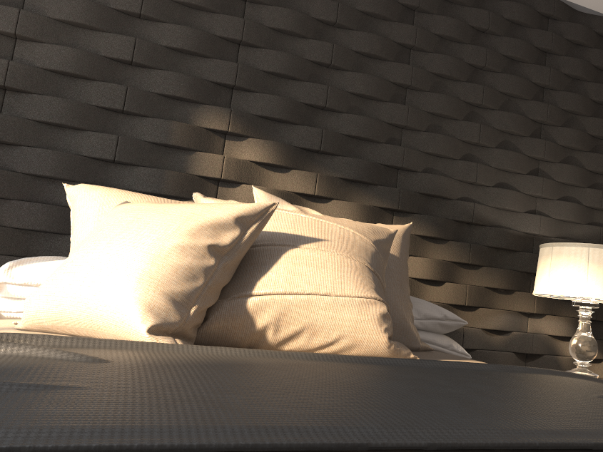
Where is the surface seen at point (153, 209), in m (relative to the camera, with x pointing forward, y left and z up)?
(1.62, 0.36, 0.04)

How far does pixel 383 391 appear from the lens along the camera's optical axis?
97 cm

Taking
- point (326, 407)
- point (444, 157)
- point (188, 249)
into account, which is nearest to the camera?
point (326, 407)

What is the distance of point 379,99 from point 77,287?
5.82 feet

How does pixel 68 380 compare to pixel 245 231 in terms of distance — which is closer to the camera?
pixel 68 380

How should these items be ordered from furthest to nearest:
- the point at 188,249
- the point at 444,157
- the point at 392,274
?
the point at 444,157
the point at 392,274
the point at 188,249

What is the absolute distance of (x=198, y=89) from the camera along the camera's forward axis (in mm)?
2625

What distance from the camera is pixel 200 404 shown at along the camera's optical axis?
0.78 m

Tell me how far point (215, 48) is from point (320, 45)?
0.46 meters

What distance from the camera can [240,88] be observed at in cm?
268

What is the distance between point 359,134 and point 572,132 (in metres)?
1.23

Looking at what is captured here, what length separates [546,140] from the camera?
315 centimetres

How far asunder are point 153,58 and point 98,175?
51 centimetres

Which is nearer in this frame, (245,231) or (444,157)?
(245,231)

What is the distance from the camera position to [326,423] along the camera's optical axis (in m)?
0.74

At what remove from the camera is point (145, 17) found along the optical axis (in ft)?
8.55

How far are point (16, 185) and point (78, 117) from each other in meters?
0.33

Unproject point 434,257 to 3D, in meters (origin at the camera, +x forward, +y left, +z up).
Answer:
(2.91, -0.63, -0.15)

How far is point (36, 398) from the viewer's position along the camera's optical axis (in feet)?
2.48

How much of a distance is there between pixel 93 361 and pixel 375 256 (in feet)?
3.18

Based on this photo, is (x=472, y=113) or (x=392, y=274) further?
(x=472, y=113)

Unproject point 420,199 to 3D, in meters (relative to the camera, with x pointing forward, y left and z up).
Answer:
(2.90, -0.56, 0.12)

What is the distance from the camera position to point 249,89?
8.83ft
